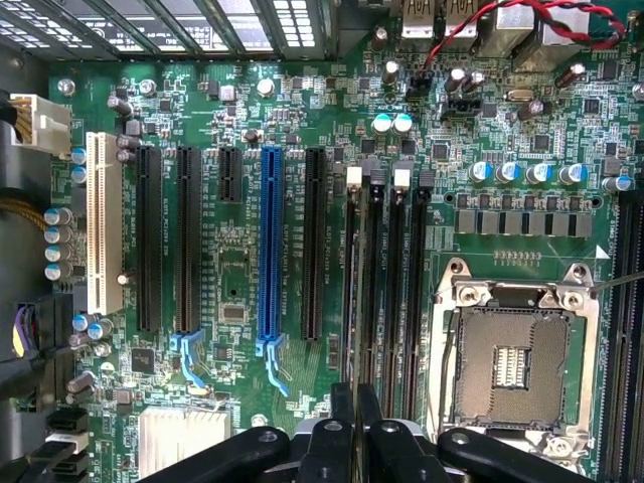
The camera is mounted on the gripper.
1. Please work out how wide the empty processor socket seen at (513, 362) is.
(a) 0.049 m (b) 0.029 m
a
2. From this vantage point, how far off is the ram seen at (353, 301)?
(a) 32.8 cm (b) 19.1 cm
b
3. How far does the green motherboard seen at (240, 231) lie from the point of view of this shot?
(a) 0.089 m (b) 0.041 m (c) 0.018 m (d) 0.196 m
d
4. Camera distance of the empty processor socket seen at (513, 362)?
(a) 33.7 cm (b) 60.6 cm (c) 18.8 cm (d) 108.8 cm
c
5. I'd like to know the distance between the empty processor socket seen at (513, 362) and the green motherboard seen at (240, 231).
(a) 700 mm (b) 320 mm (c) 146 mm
c
